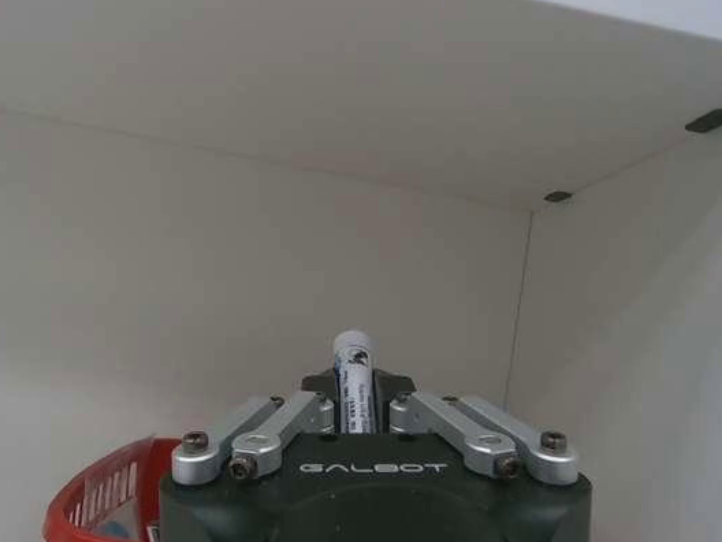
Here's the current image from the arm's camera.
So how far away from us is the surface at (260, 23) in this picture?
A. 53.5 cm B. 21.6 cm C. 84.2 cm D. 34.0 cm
B.
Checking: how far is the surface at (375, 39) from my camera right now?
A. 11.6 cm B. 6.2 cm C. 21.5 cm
C.
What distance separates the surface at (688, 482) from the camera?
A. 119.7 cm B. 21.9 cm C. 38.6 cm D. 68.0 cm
B.
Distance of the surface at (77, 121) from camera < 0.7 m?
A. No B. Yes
B.
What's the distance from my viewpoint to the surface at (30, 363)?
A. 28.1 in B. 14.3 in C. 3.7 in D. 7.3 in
B.
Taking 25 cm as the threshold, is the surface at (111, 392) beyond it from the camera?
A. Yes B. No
A.
